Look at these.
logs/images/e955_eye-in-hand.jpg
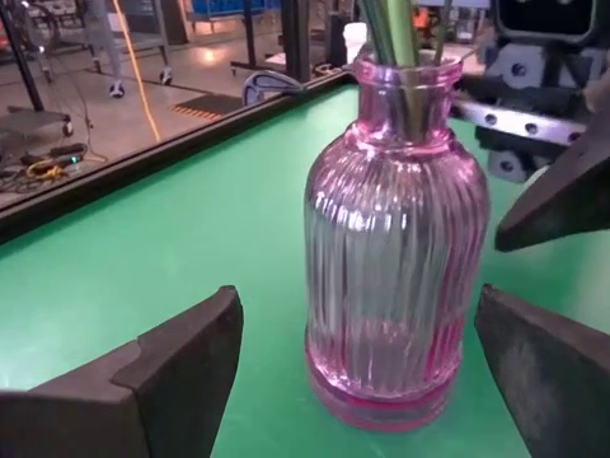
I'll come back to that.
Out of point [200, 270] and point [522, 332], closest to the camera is point [522, 332].
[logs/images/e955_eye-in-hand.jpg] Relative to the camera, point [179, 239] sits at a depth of 10.9 inches.
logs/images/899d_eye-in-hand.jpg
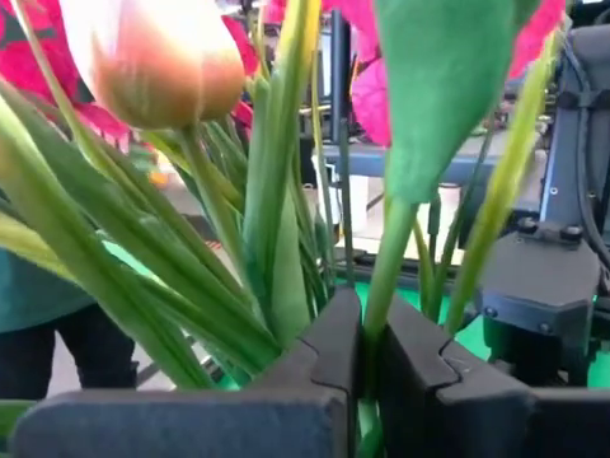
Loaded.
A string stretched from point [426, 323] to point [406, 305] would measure 0.4 inches.
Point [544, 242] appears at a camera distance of 9.1 inches.
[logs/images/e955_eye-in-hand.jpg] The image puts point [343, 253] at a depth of 4.9 inches.
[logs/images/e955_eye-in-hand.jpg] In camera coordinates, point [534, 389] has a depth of 3.1 inches.
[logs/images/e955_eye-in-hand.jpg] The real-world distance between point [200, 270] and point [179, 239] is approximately 1.6 inches.
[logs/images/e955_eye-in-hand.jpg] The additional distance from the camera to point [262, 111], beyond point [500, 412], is 12.2 inches.
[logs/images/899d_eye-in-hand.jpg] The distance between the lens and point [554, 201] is 10.9 inches.
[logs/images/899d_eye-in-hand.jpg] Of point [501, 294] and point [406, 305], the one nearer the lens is point [406, 305].
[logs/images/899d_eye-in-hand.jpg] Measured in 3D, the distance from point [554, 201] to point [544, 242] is 2.5 inches.
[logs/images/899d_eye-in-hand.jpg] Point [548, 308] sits 7.1 inches from the camera.
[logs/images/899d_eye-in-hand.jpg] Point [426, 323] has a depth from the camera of 3.2 inches.
